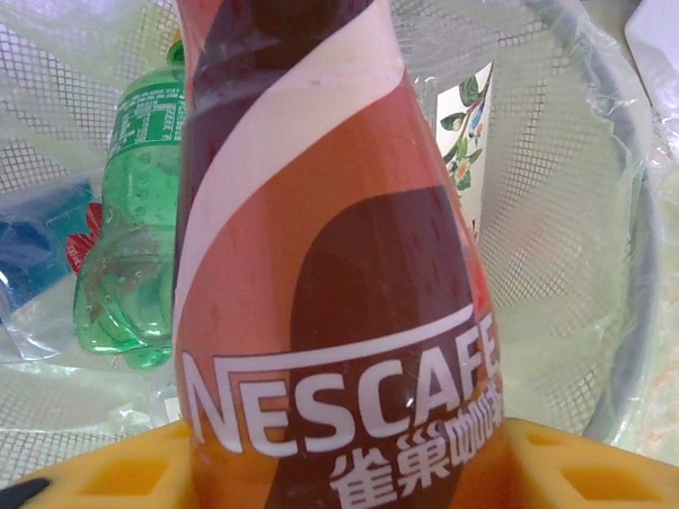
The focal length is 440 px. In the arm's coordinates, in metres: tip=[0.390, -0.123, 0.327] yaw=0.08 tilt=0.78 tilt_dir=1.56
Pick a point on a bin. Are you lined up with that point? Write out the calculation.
Bin: pixel (643, 283)
Going straight down, the gripper lands at: (366, 409)
Error right in the image ≈ 0.089 m
Error up in the image ≈ 0.037 m
Image right, in the arm's axes = (cos(yaw), sin(yaw)) = (cos(0.08), sin(0.08)) = (0.997, 0.080)
Image up, in the arm's axes = (-sin(yaw), cos(yaw)) = (-0.080, 0.997)
Move = error right × image right + error up × image up = 0.089 × (0.997, 0.080) + 0.037 × (-0.080, 0.997) = (0.086, 0.044) m
Target = tip + move = (0.390, -0.123) + (0.086, 0.044) = (0.476, -0.079) m
Distance to move = √(0.086² + 0.044²) = 0.097 m
Lined up (within 0.02 m)? 0.097 ≥ 0.02, so no
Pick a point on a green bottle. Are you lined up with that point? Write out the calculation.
Green bottle: pixel (130, 249)
Going straight down, the gripper lands at: (366, 409)
Error right in the image ≈ -0.074 m
Error up in the image ≈ 0.047 m
Image right, in the arm's axes = (cos(yaw), sin(yaw)) = (cos(0.08), sin(0.08)) = (0.997, 0.080)
Image up, in the arm's axes = (-sin(yaw), cos(yaw)) = (-0.080, 0.997)
Move = error right × image right + error up × image up = -0.074 × (0.997, 0.080) + 0.047 × (-0.080, 0.997) = (-0.078, 0.041) m
Target = tip + move = (0.390, -0.123) + (-0.078, 0.041) = (0.312, -0.082) m
Distance to move = √((-0.078)² + 0.041²) = 0.088 m
Lined up (within 0.02 m)? 0.088 ≥ 0.02, so no
